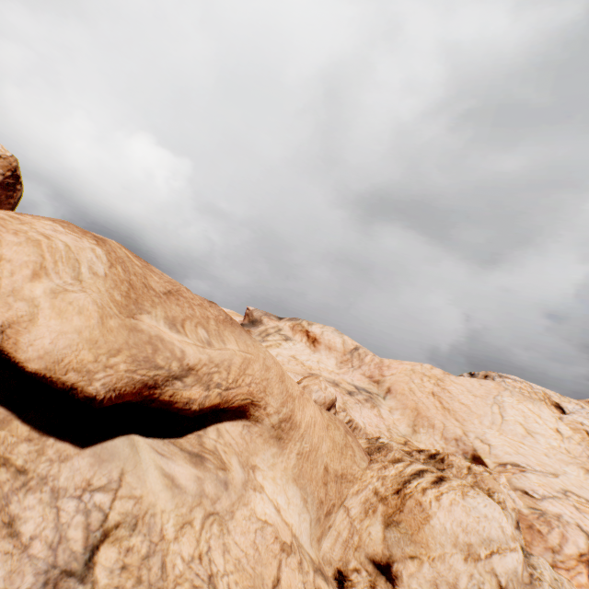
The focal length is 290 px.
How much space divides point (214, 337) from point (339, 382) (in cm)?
1958

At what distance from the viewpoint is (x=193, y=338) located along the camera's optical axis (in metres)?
6.93

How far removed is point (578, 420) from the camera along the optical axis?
59625 mm

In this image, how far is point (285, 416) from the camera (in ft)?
27.8

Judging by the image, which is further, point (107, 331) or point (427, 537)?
point (427, 537)

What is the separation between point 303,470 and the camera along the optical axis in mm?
8328

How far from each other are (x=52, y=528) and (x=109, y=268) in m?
4.50

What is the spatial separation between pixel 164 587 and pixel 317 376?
10.6 metres

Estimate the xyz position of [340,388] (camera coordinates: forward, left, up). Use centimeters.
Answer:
(2427, -383, -777)

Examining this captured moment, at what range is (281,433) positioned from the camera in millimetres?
8305

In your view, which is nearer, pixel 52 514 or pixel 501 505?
pixel 52 514

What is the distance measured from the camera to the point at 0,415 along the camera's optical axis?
15.6 feet

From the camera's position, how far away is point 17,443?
15.6 feet

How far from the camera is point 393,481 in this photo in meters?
9.43

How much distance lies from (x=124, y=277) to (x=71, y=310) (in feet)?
5.33

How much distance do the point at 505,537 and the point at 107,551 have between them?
31.0 ft

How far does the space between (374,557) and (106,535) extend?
6927 mm

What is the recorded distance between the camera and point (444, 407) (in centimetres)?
2170

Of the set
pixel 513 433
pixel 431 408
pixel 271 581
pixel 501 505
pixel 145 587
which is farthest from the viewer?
pixel 431 408

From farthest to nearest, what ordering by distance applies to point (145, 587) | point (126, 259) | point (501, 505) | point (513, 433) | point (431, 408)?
point (431, 408) → point (513, 433) → point (501, 505) → point (126, 259) → point (145, 587)

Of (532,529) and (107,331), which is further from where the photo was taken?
(532,529)

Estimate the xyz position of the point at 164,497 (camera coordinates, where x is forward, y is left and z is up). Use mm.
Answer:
(5438, 2404, -3747)

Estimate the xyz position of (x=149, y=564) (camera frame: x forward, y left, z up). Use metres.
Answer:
(4.61, 2.27, -4.23)
